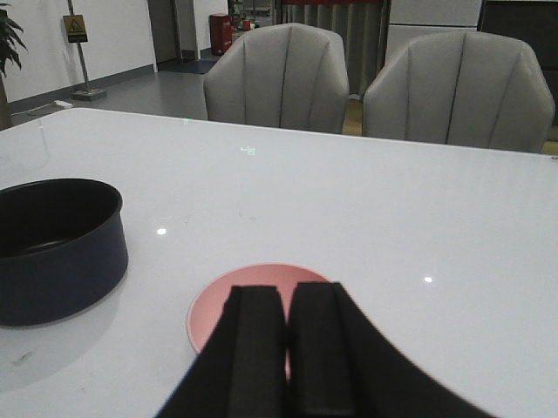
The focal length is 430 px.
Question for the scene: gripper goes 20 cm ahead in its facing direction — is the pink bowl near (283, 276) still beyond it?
yes
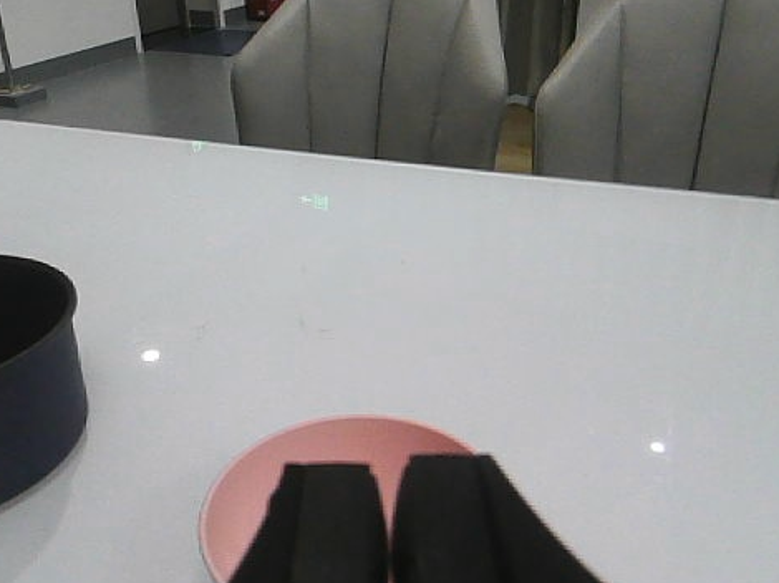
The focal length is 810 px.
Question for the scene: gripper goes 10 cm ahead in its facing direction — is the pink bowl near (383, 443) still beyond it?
yes
